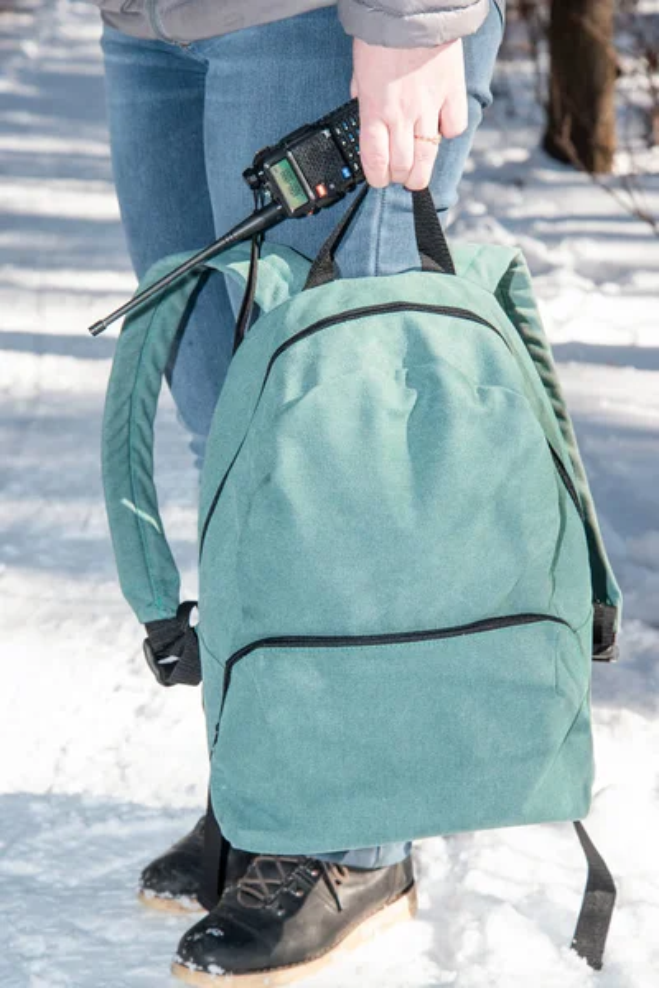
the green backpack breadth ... 1.2 ft
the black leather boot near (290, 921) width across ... 0.4 ft
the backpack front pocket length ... 0.9 ft
